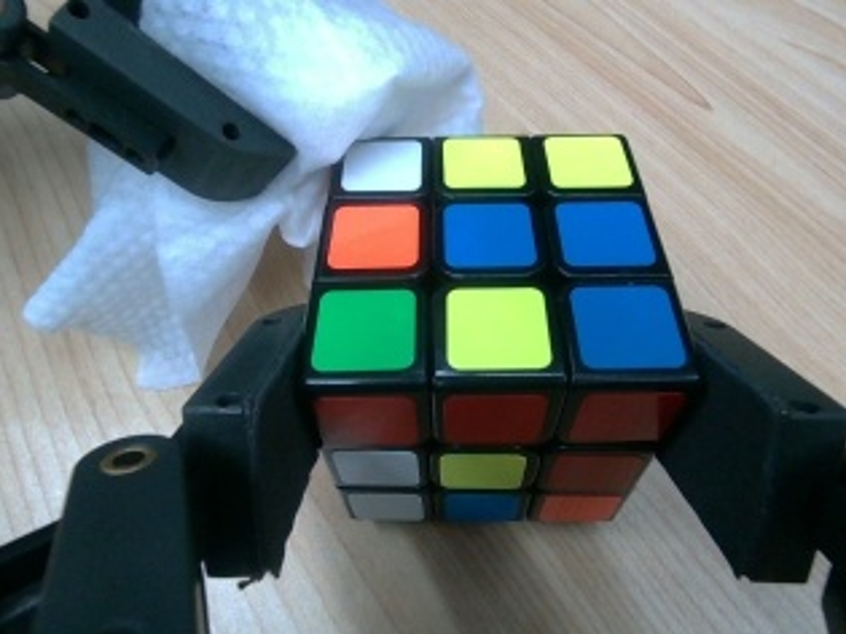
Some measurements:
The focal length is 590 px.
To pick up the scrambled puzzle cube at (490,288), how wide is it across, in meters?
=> About 0.047 m.
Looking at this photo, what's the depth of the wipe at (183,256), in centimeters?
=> About 11.5 cm.
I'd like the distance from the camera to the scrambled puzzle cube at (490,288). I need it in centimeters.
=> About 7.7 cm.
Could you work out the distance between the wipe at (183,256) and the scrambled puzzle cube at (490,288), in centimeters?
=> About 6.8 cm.
